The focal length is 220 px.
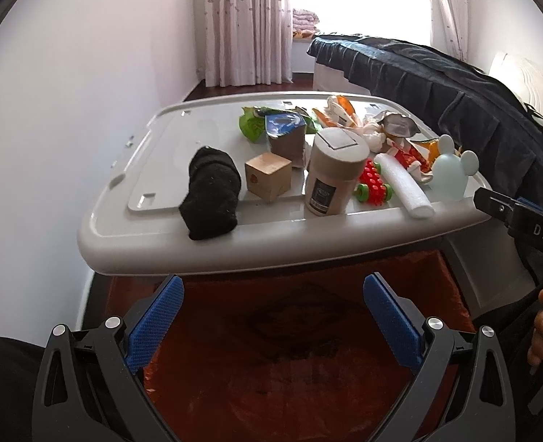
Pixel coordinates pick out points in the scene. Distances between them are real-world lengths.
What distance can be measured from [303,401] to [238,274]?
1.109 feet

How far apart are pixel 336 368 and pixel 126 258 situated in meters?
0.436

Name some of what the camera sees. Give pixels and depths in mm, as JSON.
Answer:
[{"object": "black sock", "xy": [211, 193], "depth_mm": 182}, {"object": "grey plastic lid", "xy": [215, 248], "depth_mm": 190}, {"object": "beige canister", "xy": [333, 172], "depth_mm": 170}, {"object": "orange trash bag", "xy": [291, 361], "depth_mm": 401}, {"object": "wooden cube", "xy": [269, 175], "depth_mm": 209}]

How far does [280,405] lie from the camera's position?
0.334 meters

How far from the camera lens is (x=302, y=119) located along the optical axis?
0.825 feet

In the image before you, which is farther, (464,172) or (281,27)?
(281,27)

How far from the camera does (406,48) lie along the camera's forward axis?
45.9 centimetres

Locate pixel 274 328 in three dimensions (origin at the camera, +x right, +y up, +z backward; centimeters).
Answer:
(0.4, -16.2, -31.3)

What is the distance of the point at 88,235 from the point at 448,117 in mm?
682

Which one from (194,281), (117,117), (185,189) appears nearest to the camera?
(194,281)

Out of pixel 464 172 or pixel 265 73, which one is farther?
pixel 265 73

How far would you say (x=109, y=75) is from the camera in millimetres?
476

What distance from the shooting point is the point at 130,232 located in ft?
0.680

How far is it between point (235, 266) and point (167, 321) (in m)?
0.109

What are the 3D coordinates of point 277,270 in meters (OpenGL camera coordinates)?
(0.007, -0.052, -0.232)

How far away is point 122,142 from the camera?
0.646 meters

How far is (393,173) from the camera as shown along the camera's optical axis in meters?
0.241

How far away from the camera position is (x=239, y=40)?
1.458 m
